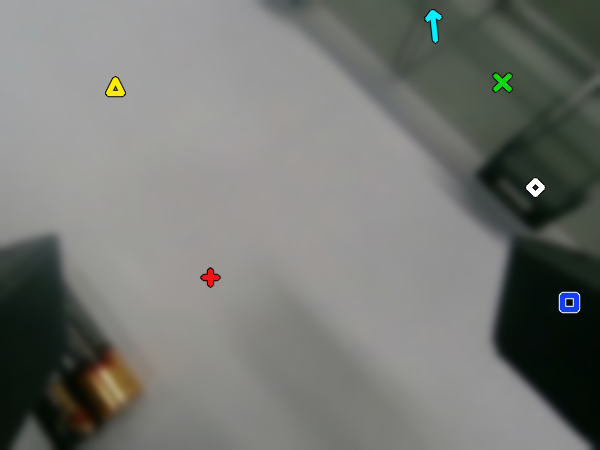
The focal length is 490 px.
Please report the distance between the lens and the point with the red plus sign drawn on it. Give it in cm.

approx. 15.6 cm

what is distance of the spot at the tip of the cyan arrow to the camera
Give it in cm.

approx. 15.5 cm

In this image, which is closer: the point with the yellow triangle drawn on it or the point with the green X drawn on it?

the point with the green X drawn on it

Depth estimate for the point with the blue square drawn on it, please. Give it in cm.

approx. 8.1 cm

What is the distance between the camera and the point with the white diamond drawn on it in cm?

approx. 15.4 cm

